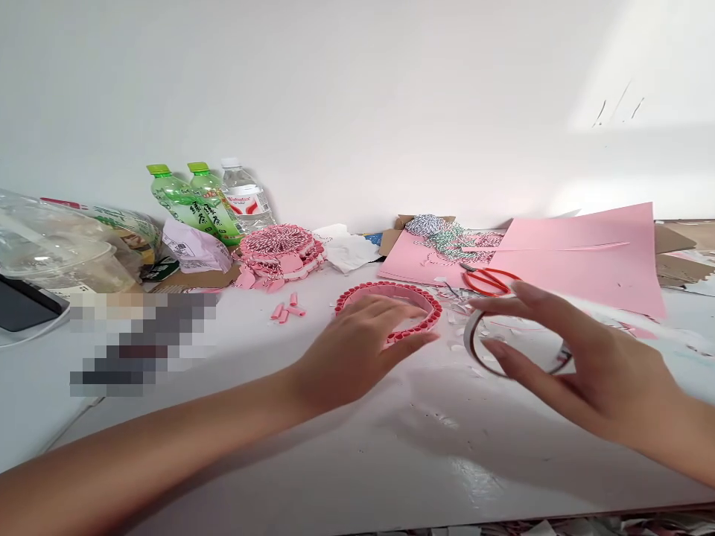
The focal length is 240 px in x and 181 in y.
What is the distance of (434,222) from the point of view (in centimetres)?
49.7

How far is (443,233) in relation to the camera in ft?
1.624

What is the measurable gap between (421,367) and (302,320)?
6.63 inches

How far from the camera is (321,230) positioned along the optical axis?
1.794 feet

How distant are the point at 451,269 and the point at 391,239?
159 millimetres

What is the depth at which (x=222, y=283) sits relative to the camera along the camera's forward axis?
411 mm

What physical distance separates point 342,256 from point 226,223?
0.854ft

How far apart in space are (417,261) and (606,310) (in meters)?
0.294

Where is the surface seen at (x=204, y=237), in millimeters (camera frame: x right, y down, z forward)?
(-240, -62, 384)

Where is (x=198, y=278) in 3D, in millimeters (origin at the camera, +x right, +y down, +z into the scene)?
(-281, 26, 431)

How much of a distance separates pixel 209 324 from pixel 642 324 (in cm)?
43.6

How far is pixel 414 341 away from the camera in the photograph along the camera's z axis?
0.593 ft

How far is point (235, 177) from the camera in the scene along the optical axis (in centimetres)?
42.4

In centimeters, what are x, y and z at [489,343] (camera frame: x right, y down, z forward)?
(7.8, 6.0, 13.7)

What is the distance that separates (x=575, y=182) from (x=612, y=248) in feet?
0.824

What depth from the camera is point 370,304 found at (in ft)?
0.697

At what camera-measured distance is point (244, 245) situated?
1.375 ft

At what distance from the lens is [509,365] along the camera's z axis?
0.131 metres
